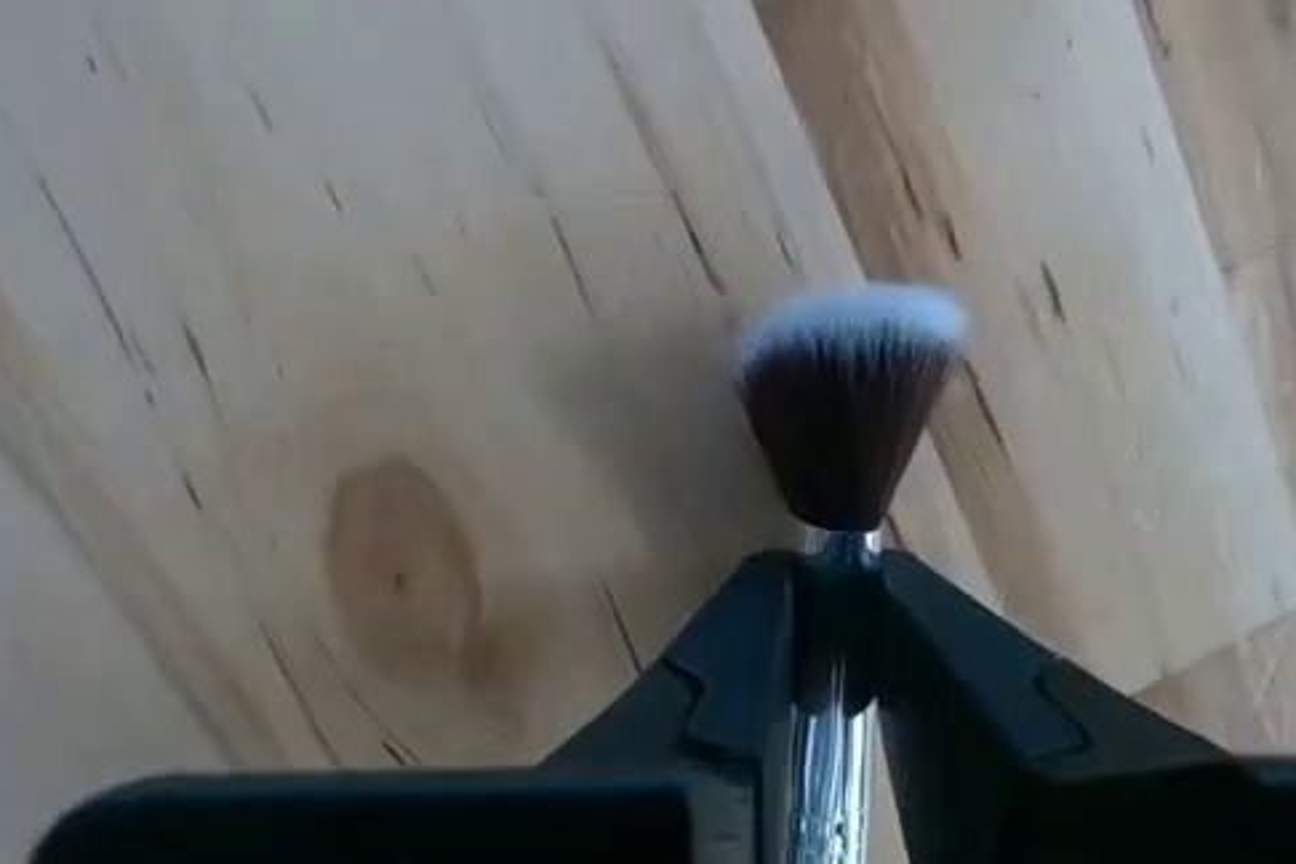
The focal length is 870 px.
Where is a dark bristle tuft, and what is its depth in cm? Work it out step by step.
Pixel: (852, 356)
Edge pixels: (784, 494), (881, 287)
Size in the image = √((881 - 784)² + (494 - 287)²) = 229 px
Real size ≈ 2.2 cm
Depth = focal length × real size / size in the image = 870 × 2.2 / 229 = 8.4 cm
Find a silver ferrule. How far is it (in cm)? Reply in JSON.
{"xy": [833, 732], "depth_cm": 8.9}
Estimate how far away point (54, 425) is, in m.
0.07
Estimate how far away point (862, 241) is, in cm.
8.3
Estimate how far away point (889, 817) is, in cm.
10.1
